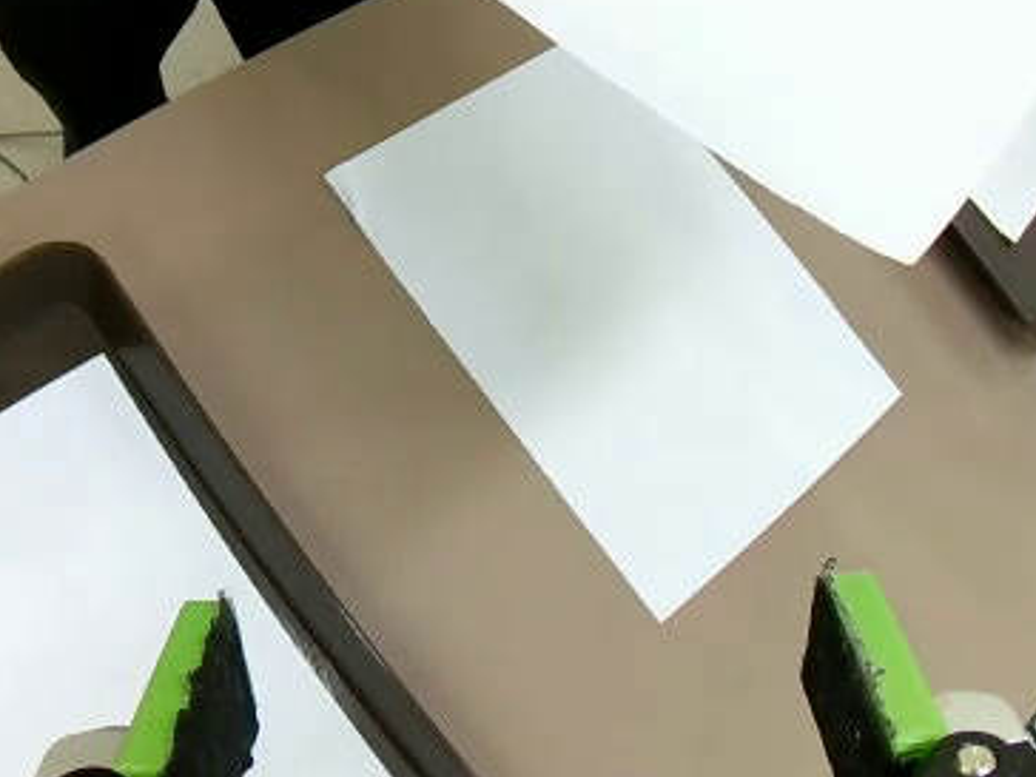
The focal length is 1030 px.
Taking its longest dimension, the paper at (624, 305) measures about 29.3cm.
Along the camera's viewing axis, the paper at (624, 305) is 56.4cm out.
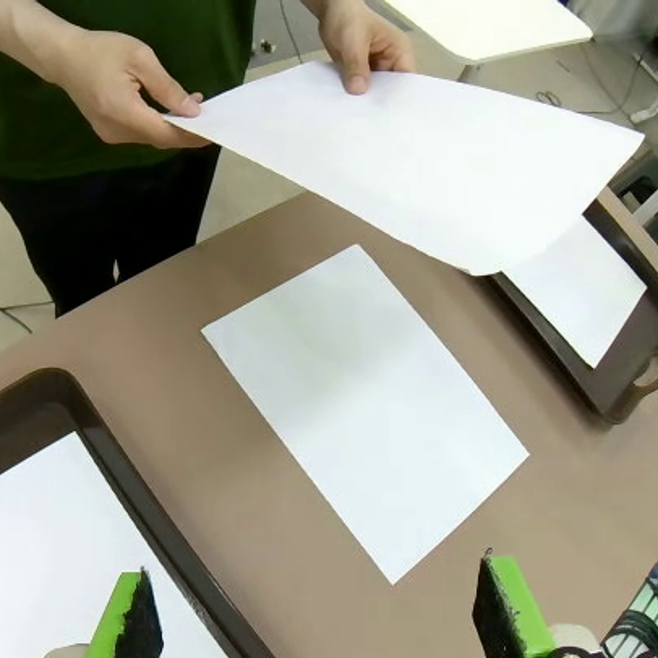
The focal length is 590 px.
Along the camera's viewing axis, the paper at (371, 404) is 56.4cm out.
